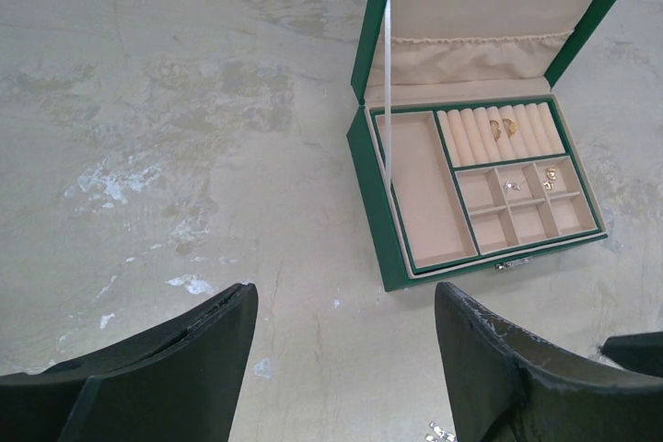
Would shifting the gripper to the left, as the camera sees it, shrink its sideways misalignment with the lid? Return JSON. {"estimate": "no"}
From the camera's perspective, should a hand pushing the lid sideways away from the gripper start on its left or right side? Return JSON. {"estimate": "left"}
